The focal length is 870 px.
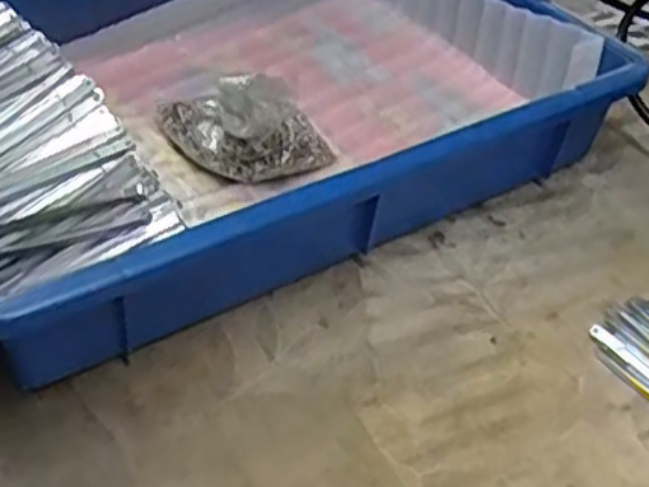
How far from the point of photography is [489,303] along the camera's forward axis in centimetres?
49.1

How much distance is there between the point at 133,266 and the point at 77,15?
0.248 metres

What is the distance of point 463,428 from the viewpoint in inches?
17.01

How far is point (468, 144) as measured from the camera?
1.561 ft

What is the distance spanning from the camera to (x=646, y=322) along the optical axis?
476mm

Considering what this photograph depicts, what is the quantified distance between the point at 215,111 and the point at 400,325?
0.164 meters

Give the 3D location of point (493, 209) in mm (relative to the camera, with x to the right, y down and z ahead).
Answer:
(105, -21, 547)

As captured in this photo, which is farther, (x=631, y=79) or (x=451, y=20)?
(x=451, y=20)

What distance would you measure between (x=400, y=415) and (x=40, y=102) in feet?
0.796

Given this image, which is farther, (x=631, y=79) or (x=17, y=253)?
(x=631, y=79)

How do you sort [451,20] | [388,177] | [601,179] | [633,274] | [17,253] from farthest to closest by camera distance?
[451,20] > [601,179] > [633,274] > [388,177] > [17,253]

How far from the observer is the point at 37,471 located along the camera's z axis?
38.5cm

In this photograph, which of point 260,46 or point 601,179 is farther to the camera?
point 260,46

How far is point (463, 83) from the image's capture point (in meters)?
0.624

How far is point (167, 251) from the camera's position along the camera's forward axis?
0.390m

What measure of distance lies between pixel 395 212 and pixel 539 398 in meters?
0.124

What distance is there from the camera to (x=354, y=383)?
443 mm

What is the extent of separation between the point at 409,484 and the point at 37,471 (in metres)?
0.169

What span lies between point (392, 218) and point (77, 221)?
0.574ft

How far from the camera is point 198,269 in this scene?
0.413 meters

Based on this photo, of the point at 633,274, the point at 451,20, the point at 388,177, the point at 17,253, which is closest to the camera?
the point at 17,253

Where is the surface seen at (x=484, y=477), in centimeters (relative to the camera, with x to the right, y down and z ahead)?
(7.5, 11.0, 41.4)

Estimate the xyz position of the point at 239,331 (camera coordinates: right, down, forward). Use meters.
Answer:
(-0.045, 0.047, 0.458)
